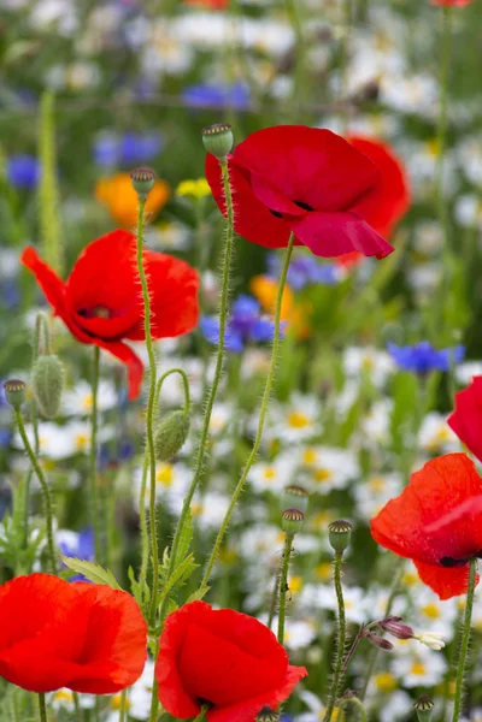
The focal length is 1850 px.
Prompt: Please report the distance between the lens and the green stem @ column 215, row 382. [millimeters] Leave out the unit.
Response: 588

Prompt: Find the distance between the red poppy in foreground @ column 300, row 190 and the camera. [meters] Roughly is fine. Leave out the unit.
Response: 0.60

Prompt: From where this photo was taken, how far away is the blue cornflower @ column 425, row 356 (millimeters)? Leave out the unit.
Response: 909

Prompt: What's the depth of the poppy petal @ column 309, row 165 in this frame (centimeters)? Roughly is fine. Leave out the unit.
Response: 60

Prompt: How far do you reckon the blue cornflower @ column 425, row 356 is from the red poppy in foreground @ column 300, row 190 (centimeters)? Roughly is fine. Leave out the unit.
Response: 32

